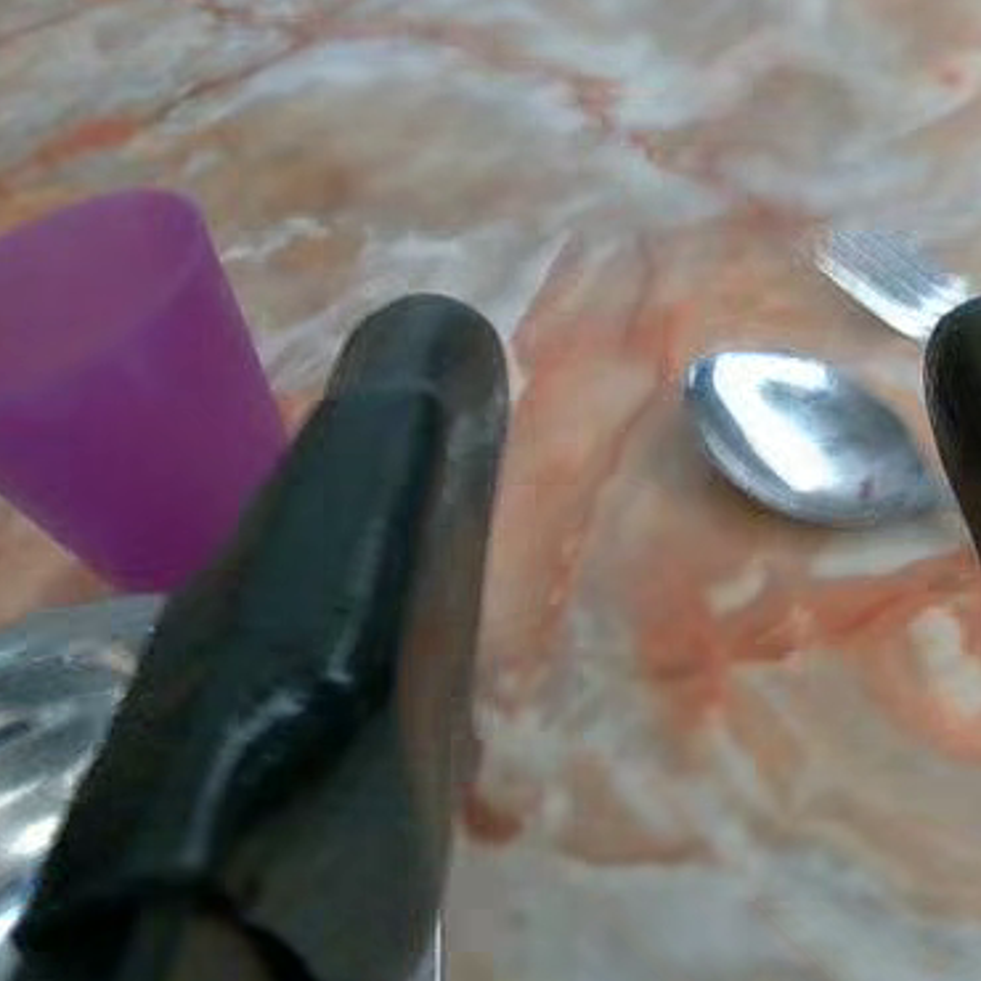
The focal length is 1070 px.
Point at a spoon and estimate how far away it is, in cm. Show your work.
Location: (804, 433)
Edges: (698, 440), (913, 440)
Size in pixels = 913 - 698 = 215 px
Actual size ≈ 4.8 cm
Depth = focal length * actual size / size in pixels = 1070 * 4.8 / 215 = 23.9 cm
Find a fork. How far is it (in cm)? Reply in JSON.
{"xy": [897, 279], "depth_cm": 28.1}
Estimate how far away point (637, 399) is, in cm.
27.2
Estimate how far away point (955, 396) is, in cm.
9.8
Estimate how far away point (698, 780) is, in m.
0.191
